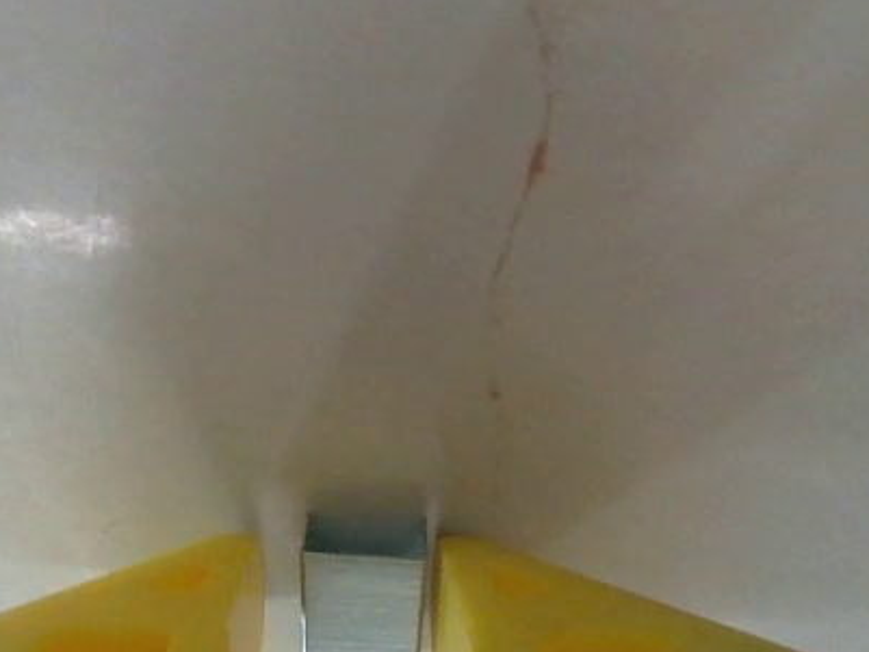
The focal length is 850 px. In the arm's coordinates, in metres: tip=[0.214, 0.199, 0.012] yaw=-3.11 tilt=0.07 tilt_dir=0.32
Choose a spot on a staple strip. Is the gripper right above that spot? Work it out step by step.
Staple strip: at (365, 627)
Spot straight below the gripper: (348, 575)
Offset right in the picture ≈ 0.003 m
Offset up in the picture ≈ -0.001 m
Picture right, in the arm's axes = (cos(yaw), sin(yaw)) = (cos(-3.11), sin(-3.11)) = (-1.000, -0.032)
Picture up, in the arm's axes = (-sin(yaw), cos(yaw)) = (0.032, -1.000)
Move = offset right × picture right + offset up × picture up = 0.003 × (-1.000, -0.032) + (-0.001) × (0.032, -1.000) = (-0.003, 0.001) m
Goal = tip + move = (0.214, 0.199) + (-0.003, 0.001) = (0.211, 0.200) m
Distance to move = √((-0.003)² + 0.001²) = 0.003 m
Lined up (within 0.02 m)? 0.003 < 0.02, so yes
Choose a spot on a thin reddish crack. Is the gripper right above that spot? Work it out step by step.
Thin reddish crack: at (536, 154)
Spot straight below the gripper: (348, 575)
Offset right in the picture ≈ 0.016 m
Offset up in the picture ≈ 0.050 m
Picture right, in the arm's axes = (cos(yaw), sin(yaw)) = (cos(-3.11), sin(-3.11)) = (-1.000, -0.032)
Picture up, in the arm's axes = (-sin(yaw), cos(yaw)) = (0.032, -1.000)
Move = offset right × picture right + offset up × picture up = 0.016 × (-1.000, -0.032) + 0.050 × (0.032, -1.000) = (-0.014, -0.051) m
Goal = tip + move = (0.214, 0.199) + (-0.014, -0.051) = (0.200, 0.148) m
Distance to move = √((-0.014)² + (-0.051)²) = 0.053 m
Lined up (within 0.02 m)? 0.053 ≥ 0.02, so no
